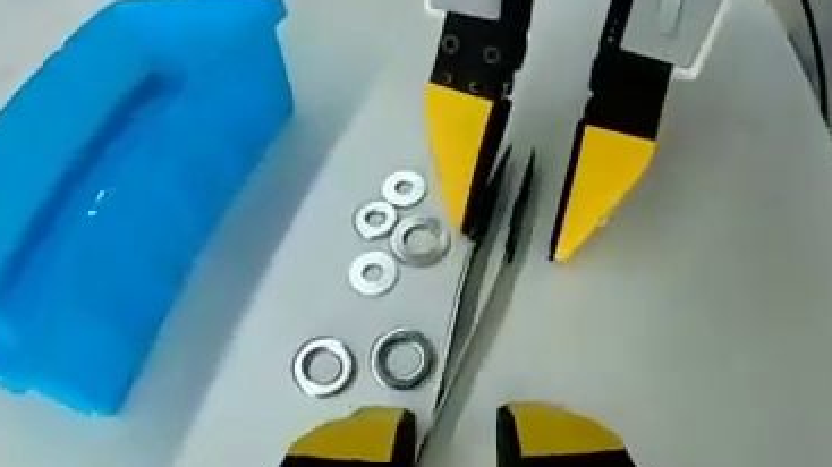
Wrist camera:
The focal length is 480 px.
Could you tell me the width of the washer at pixel [402, 361]? (in millimetres) 19
Now find how far the tweezers at pixel [477, 293] is from the washer at pixel [402, 361]. (in millimetres) 32
